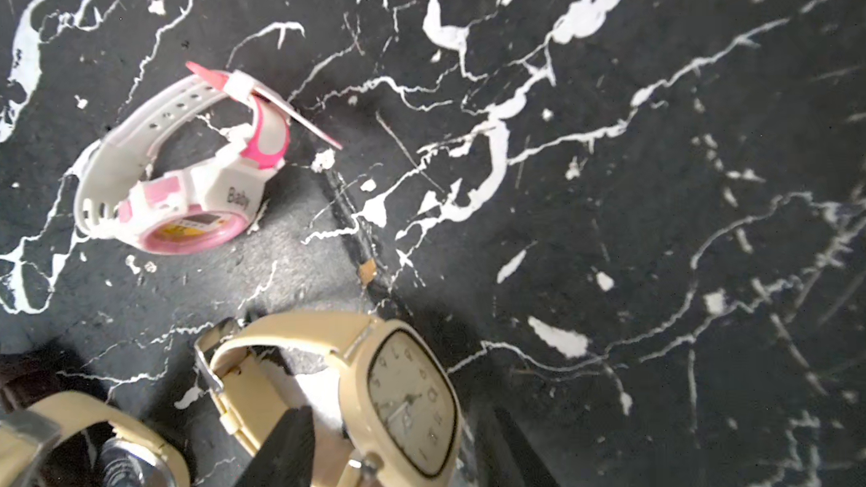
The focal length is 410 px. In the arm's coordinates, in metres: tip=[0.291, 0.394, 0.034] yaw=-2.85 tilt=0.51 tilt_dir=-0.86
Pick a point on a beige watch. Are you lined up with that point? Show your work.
Beige watch: pixel (411, 407)
Going straight down, the gripper lands at: (402, 427)
Error right in the image ≈ 0.002 m
Error up in the image ≈ 0.005 m
Image right, in the arm's axes = (cos(yaw), sin(yaw)) = (cos(-2.85), sin(-2.85)) = (-0.958, -0.287)
Image up, in the arm's axes = (-sin(yaw), cos(yaw)) = (0.287, -0.958)
Move = error right × image right + error up × image up = 0.002 × (-0.958, -0.287) + 0.005 × (0.287, -0.958) = (0.000, -0.005) m
Target = tip + move = (0.291, 0.394) + (0.000, -0.005) = (0.291, 0.389) m
Length of the move = √(0.000² + (-0.005)²) = 0.005 m
Lined up (within 0.02 m)? 0.005 < 0.02, so yes
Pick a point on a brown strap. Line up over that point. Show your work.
Brown strap: pixel (67, 478)
Going straight down, the gripper lands at: (402, 427)
Error right in the image ≈ -0.111 m
Error up in the image ≈ -0.035 m
Image right, in the arm's axes = (cos(yaw), sin(yaw)) = (cos(-2.85), sin(-2.85)) = (-0.958, -0.287)
Image up, in the arm's axes = (-sin(yaw), cos(yaw)) = (0.287, -0.958)
Move = error right × image right + error up × image up = -0.111 × (-0.958, -0.287) + (-0.035) × (0.287, -0.958) = (0.096, 0.065) m
Target = tip + move = (0.291, 0.394) + (0.096, 0.065) = (0.387, 0.459) m
Length of the move = √(0.096² + 0.065²) = 0.116 m
Lined up already (within 0.02 m)? 0.116 ≥ 0.02, so no
